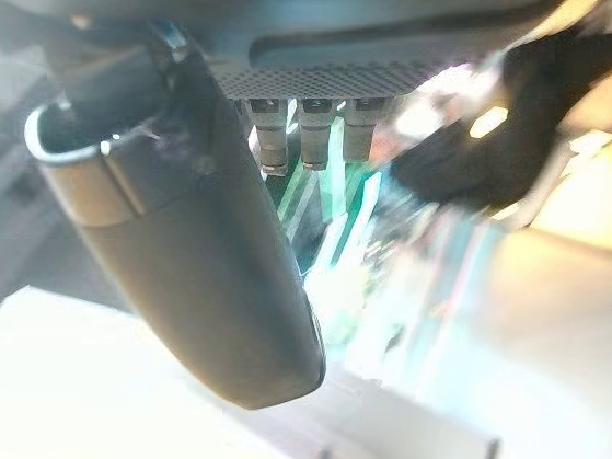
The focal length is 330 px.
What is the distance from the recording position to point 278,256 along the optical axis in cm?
7.2

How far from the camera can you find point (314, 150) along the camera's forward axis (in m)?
0.160

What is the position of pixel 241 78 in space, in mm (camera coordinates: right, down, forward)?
(-14, -33, 72)

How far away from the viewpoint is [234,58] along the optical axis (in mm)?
61

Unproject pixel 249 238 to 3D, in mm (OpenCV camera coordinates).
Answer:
(-11, 2, 62)

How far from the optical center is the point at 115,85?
4.6 centimetres

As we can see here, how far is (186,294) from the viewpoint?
0.062m

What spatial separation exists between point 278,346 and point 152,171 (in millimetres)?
48

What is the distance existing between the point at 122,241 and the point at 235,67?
4.0 centimetres

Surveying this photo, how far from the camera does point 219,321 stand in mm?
66

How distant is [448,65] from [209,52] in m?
0.047

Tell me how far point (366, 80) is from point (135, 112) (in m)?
0.050

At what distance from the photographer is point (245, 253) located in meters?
0.062

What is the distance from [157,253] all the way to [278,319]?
30 mm

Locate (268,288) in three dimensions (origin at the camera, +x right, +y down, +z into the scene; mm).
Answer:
(-8, 12, 68)

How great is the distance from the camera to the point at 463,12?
5.2cm

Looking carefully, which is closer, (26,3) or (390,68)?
(26,3)

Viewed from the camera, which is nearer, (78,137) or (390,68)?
(78,137)

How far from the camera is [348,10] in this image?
0.163ft

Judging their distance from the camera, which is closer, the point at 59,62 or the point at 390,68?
the point at 59,62
